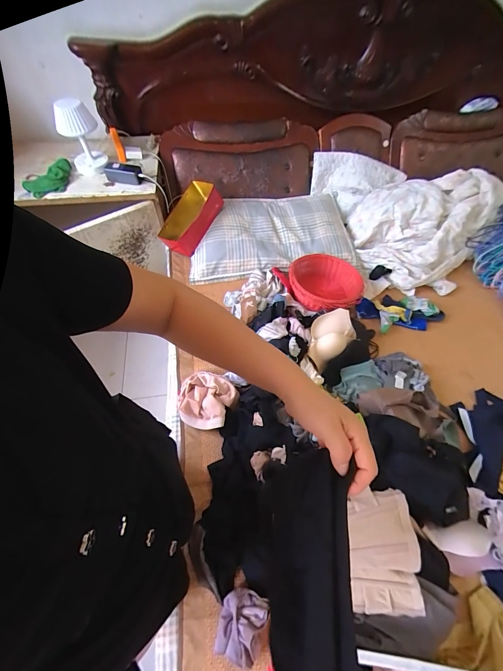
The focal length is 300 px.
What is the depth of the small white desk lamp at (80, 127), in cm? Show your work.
Edge pixels: (62, 98), (101, 173)
True size ≈ 31.0 cm
Size in the image = √((101 − 62)² + (173 − 98)²) = 85 px
Distance = focal length × true size ÷ size in the image = 300 × 31.0 ÷ 85 = 109.4 cm
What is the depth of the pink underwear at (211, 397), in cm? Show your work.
Edge pixels: (177, 400), (237, 400)
True size ≈ 17.8 cm
Size in the image = 237 − 177 = 60 px
Distance = focal length × true size ÷ size in the image = 300 × 17.8 ÷ 60 = 89.0 cm
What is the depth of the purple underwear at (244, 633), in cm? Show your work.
Edge pixels: (251, 590), (230, 662)
True size ≈ 16.0 cm
Size in the image = √((251 − 230)² + (662 − 590)²) = 75 px
Distance = focal length × true size ÷ size in the image = 300 × 16.0 ÷ 75 = 64.0 cm
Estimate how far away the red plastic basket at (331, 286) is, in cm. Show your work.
Edge pixels: (289, 282), (364, 282)
True size ≈ 29.0 cm
Size in the image = 364 − 289 = 75 px
Distance = focal length × true size ÷ size in the image = 300 × 29.0 ÷ 75 = 116.0 cm
